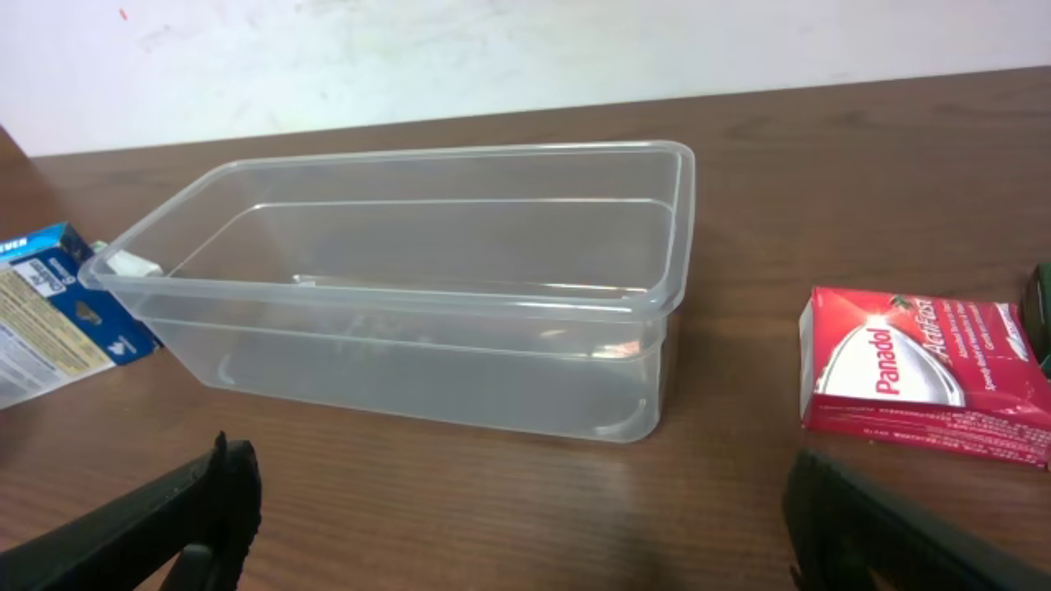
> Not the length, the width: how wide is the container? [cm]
14.6
